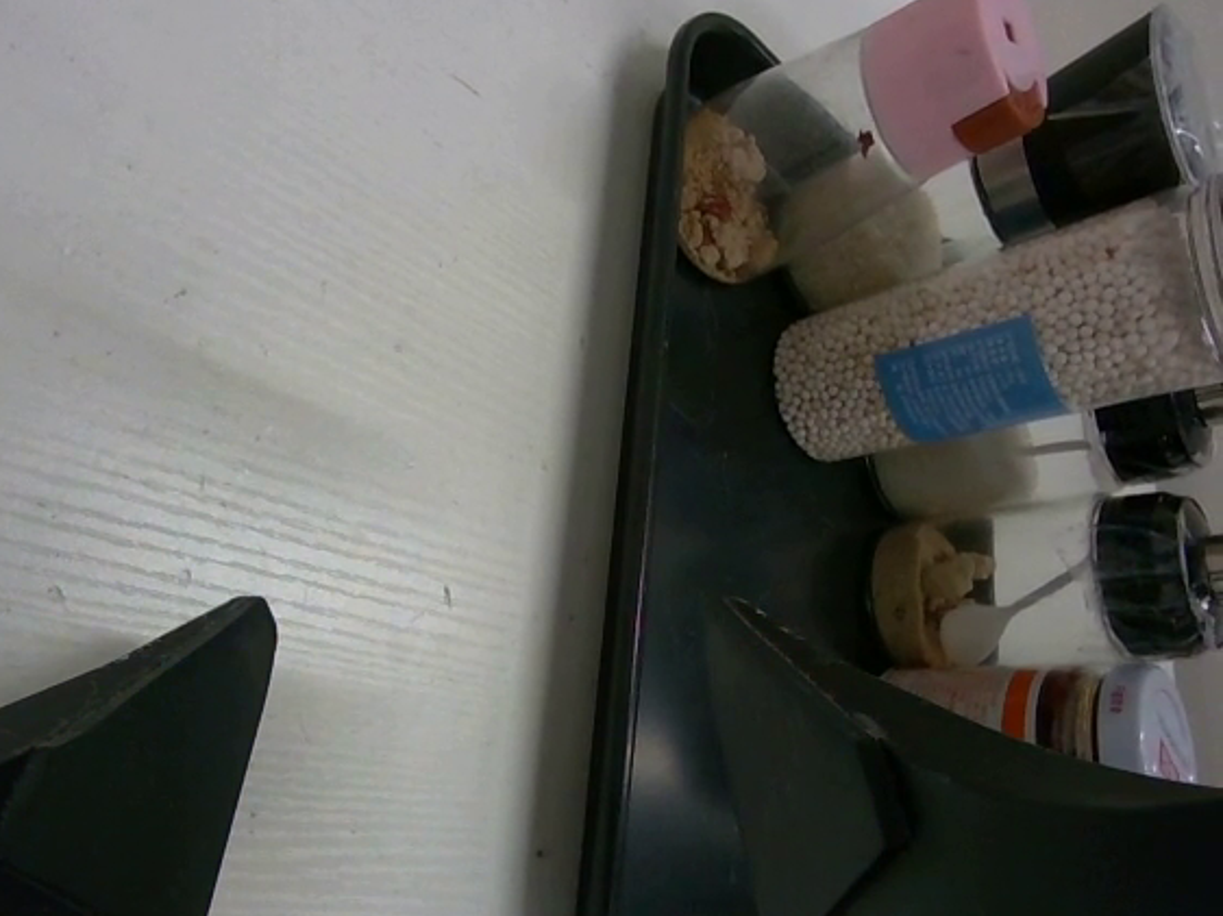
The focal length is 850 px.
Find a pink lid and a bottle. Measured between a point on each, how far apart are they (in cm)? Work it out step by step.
Pink lid: at (954, 75), depth ≈ 22.7 cm
Bottle: at (791, 157), depth ≈ 26.7 cm
Difference across the image ≈ 3.2 cm
Depth difference = 26.7 - 22.7 = 4.0 cm
Distance = sqrt(difference across the image^2 + depth difference^2) = sqrt(3.2^2 + 4.0^2) = 5.1 cm
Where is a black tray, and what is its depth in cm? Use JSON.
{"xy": [727, 512], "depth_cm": 29.8}
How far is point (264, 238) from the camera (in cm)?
19.7
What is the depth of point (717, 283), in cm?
31.3
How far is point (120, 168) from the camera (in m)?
0.18
